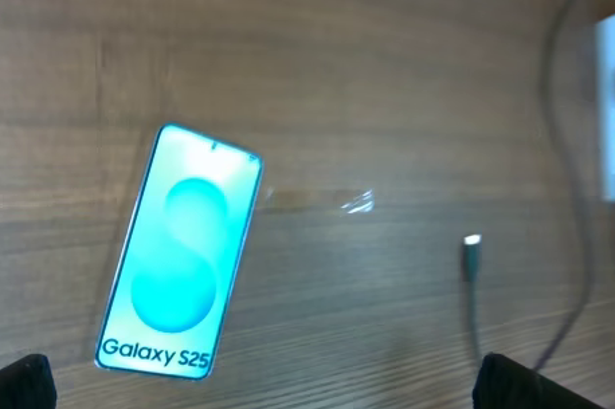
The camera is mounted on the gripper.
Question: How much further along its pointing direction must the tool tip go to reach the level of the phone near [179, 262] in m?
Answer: 0.153 m.

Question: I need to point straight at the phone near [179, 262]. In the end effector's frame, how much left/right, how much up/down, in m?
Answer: 0.053 m to the left, 0.063 m down.

